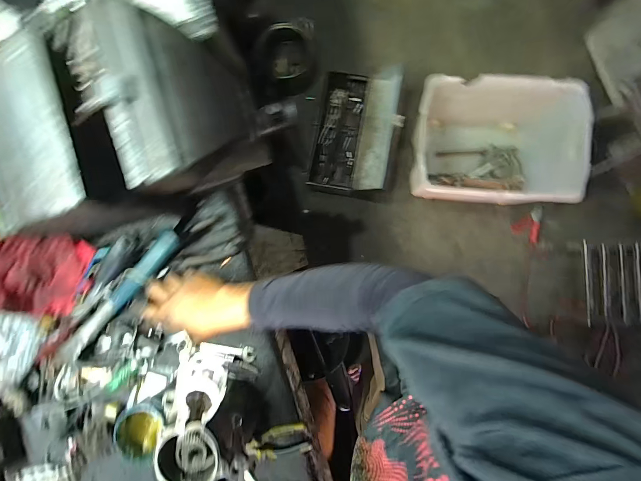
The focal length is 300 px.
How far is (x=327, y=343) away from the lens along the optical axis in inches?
40.43

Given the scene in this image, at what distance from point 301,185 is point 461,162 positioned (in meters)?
0.747

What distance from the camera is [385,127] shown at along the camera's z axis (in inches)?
45.75

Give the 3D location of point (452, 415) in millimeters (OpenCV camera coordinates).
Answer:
(92, 122, 211)

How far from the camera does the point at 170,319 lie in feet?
1.362

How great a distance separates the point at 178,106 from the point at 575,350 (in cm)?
170.4

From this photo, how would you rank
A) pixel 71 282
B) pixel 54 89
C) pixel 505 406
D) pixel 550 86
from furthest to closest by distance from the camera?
1. pixel 550 86
2. pixel 71 282
3. pixel 54 89
4. pixel 505 406

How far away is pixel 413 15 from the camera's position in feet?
4.906

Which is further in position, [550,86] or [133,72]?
[550,86]

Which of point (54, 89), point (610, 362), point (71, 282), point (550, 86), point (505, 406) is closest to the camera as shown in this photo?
point (505, 406)

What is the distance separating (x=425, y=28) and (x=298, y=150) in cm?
91.4

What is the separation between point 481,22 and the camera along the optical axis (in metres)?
1.417

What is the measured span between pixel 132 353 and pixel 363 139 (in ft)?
3.629

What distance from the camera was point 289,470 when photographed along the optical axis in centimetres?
54.3

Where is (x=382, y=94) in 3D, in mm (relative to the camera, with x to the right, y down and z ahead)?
(246, -583, 1210)

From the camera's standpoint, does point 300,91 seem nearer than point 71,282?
No

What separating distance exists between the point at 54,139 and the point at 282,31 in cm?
117.9

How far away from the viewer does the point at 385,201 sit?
135.9 cm

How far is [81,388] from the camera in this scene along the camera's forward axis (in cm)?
57.6

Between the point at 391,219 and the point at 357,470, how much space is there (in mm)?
1099

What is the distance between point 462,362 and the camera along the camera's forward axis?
207mm

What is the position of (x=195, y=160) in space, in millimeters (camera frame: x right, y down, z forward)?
(-132, -85, 318)

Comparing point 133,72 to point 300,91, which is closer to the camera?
point 133,72
